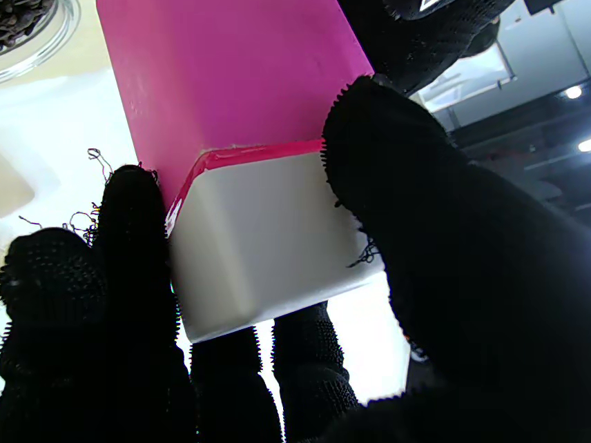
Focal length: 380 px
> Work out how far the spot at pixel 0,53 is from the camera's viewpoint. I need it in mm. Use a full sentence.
The estimated depth of the spot at pixel 0,53 from the camera is 188 millimeters.
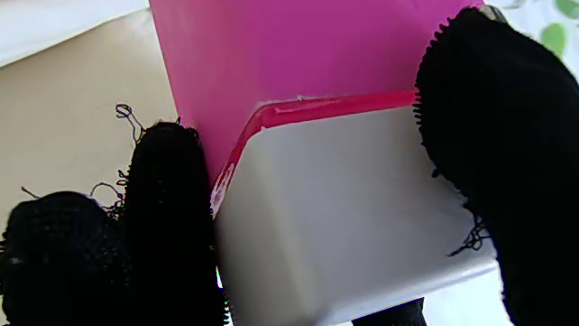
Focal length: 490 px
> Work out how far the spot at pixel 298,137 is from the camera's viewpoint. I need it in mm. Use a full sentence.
The estimated depth of the spot at pixel 298,137 from the camera is 99 millimeters.
